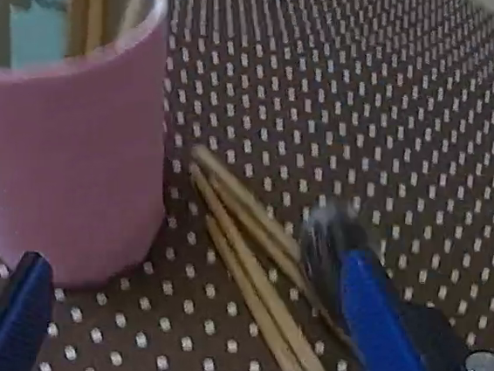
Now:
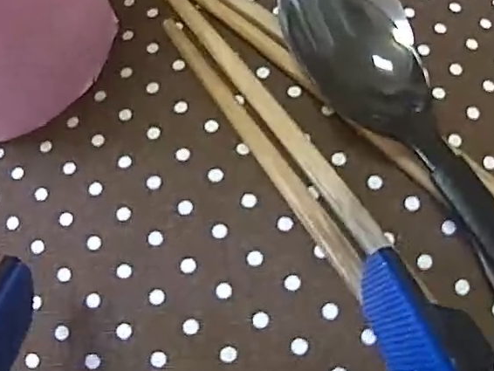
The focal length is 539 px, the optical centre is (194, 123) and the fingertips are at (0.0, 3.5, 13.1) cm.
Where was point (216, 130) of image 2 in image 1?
[236, 313]
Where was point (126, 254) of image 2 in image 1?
out of view
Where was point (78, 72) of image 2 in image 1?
[139, 249]
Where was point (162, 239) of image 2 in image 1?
out of view
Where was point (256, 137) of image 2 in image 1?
[265, 321]
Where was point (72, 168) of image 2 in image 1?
[123, 321]
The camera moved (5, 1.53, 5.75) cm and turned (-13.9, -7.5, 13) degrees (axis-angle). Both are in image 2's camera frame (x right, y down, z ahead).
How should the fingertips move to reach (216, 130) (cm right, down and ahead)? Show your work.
Match in image 1: (236, 313)
Lens distortion: small
Without the rotation = (236, 313) rotated by (13.9, 7.5, -13) degrees = (330, 157)
Parallax in x = 330 - 216 = 114 px
Pixels from centre = 330 - 194 = 136 px
Depth = (focal length * move right - pixels from centre * move ahead) / parallax = (539 * 5 - 136 * 5.75) / 114 = (2695 - 782) / 114 = 1913 / 114 = 16.8 cm
Right of the camera = (x - centre x) * depth / focal length = (216 - 194) * 16.8 / 539 = 0.7 cm
Down from the camera = (y - centre y) * depth / focal length = (130 - 123) * 16.8 / 539 = 0.2 cm
Offset = (right, down, depth) - fingertips = (0.7, 0.2, 16.8) - (0.0, 3.5, 13.1) = (0.7, -3.3, 3.7) cm
Between the fingers? no
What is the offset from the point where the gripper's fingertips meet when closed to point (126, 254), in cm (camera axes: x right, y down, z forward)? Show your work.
Match in image 1: out of view, so can't triangulate
Depth: about 14.6 cm
Right of the camera = (x - centre x) * depth / focal length = (126 - 194) * 14.6 / 539 = -1.8 cm
Down from the camera = (y - centre y) * depth / focal length = (254 - 123) * 14.6 / 539 = 3.5 cm
Offset = (right, down, depth) - fingertips = (-1.8, 3.5, 14.6) - (0.0, 3.5, 13.1) = (-1.8, 0.0, 1.5) cm
Between the fingers? maybe
